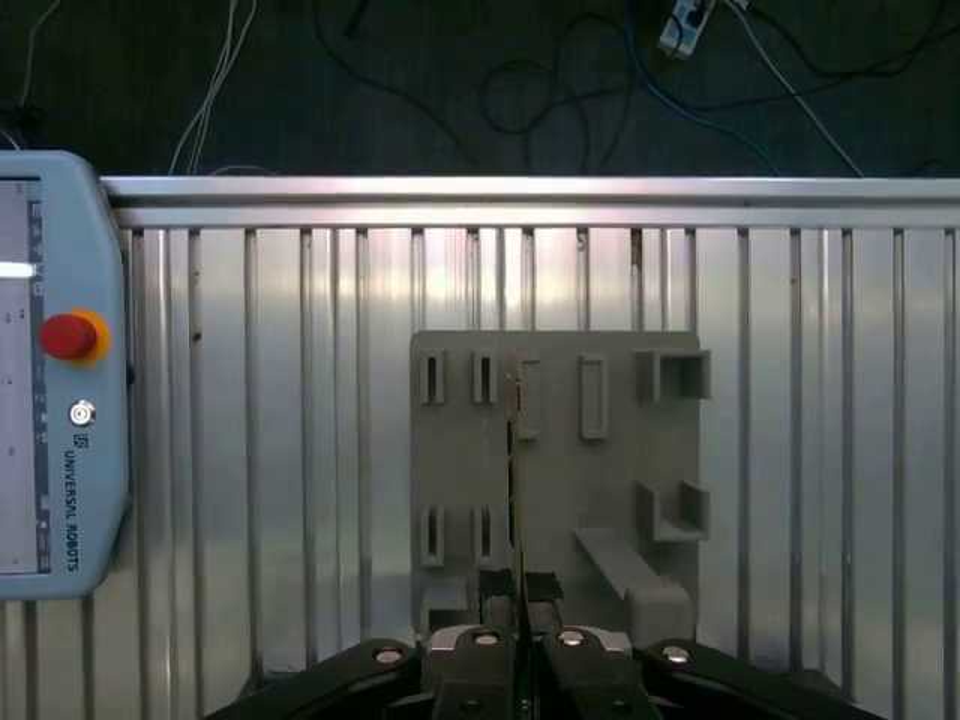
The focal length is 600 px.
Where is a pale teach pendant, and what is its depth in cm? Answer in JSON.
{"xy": [54, 375], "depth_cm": 38.4}
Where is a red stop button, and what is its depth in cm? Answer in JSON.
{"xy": [66, 332], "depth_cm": 36.5}
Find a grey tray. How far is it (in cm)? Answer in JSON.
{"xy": [563, 479], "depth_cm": 42.2}
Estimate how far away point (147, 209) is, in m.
0.417
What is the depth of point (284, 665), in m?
0.424
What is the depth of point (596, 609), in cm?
42.6
